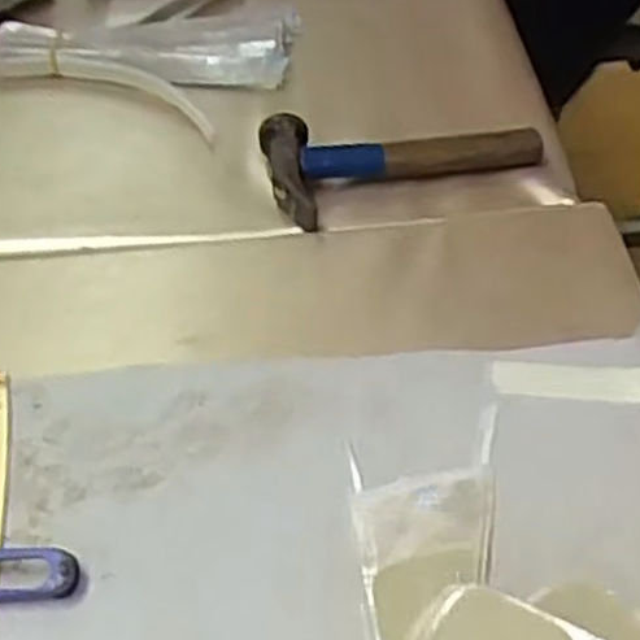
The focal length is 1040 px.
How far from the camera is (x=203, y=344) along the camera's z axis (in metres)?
0.500

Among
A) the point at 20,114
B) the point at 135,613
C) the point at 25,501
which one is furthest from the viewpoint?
the point at 20,114

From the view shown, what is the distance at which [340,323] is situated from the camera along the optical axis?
0.513 meters

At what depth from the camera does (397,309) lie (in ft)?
1.686

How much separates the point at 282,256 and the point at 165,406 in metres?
0.122

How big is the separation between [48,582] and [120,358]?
12.6 cm

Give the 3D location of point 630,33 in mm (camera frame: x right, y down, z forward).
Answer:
(341, -316, 1147)

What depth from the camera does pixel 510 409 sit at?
1.524ft

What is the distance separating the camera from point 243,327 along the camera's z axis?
50.8 cm

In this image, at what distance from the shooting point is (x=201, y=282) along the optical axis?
21.30 inches

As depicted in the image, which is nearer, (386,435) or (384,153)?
(386,435)

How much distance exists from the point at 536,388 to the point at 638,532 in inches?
3.21

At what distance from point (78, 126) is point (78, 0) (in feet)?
0.592

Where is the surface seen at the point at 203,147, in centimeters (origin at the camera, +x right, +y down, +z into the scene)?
(-7.2, -10.6, 63.1)

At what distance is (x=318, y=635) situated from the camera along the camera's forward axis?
39.1 cm

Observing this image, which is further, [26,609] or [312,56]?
[312,56]

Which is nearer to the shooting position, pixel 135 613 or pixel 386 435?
pixel 135 613

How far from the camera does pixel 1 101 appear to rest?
69.2 cm

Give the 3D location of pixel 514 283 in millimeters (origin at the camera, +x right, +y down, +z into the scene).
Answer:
(95, -18, 511)

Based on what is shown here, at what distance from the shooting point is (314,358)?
0.491 meters

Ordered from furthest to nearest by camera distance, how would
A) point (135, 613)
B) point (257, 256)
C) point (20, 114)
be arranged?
1. point (20, 114)
2. point (257, 256)
3. point (135, 613)

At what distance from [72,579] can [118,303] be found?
16.8 cm

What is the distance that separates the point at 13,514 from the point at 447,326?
215 mm
